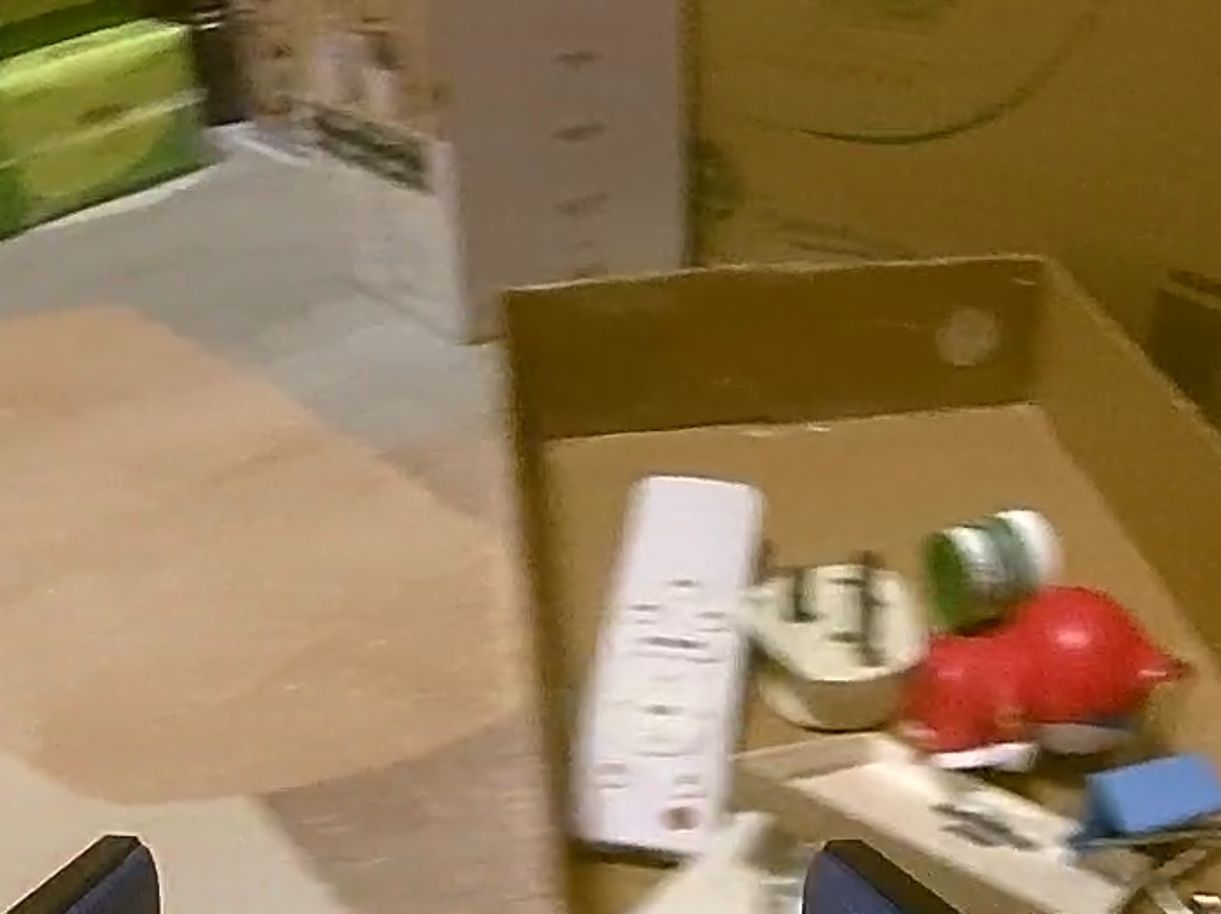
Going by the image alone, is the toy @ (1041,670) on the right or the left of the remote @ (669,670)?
right
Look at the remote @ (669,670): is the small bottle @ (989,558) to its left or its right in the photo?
right
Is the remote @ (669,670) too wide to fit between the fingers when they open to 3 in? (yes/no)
no
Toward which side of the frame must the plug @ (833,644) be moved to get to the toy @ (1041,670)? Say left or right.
right
